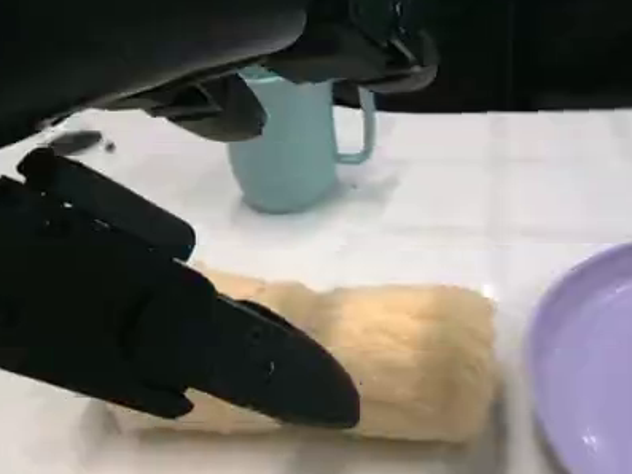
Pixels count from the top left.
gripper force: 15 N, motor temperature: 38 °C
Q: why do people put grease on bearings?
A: it cuts down friction and wear so the parts turn smoothly.
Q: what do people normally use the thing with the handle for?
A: it's for drinking things like coffee or tea.
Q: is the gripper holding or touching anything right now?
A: it doesn't seem to be holding anything, though one finger is in front of the pale yellow roll and i can't tell if they touch.
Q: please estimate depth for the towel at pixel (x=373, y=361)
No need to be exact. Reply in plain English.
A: The distance from the camera to the towel at pixel (x=373, y=361) is 23 centimeters.
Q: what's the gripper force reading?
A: 15 newtons
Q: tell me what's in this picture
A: a black gripper is reaching over a white surface with a pale yellow rolled-up cloth, a light teal mug and part of a purple plate.
